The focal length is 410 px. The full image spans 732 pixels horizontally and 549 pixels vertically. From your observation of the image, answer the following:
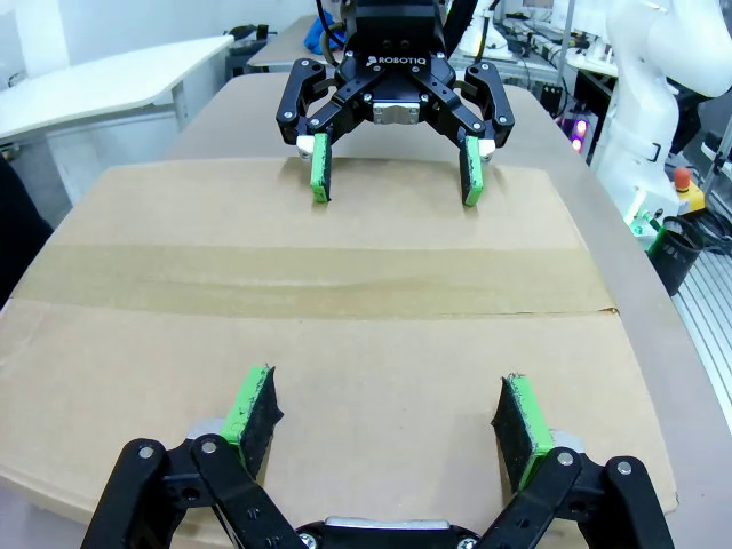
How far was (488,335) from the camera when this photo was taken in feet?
0.559

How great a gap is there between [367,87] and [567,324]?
18.5 centimetres

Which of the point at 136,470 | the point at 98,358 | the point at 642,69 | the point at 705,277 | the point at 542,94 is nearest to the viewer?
the point at 136,470

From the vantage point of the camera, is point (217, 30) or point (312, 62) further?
point (217, 30)

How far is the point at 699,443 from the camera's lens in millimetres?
228

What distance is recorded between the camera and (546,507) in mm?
75

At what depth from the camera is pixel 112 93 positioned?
0.763 m

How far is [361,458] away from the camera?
13.2cm

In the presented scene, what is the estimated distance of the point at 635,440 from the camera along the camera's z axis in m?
0.129

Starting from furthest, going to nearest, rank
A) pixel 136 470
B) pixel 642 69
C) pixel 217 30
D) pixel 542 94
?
pixel 217 30
pixel 542 94
pixel 642 69
pixel 136 470

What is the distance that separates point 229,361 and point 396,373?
2.64 inches

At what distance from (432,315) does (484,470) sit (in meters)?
0.073

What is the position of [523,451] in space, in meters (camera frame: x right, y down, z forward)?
(0.045, 0.049, 0.107)

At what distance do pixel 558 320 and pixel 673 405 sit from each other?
0.627 ft

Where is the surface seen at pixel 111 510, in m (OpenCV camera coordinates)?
(-0.054, 0.049, 0.067)

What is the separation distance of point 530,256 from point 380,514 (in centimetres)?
14.9

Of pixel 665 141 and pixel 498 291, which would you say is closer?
pixel 498 291

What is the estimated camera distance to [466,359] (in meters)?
0.162

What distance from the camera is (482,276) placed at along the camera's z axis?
0.644 feet

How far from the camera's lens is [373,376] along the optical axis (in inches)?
6.15

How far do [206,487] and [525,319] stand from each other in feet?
0.476

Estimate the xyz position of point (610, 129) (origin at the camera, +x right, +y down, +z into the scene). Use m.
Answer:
(0.411, -0.255, 0.586)

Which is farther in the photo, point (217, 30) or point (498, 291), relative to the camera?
point (217, 30)
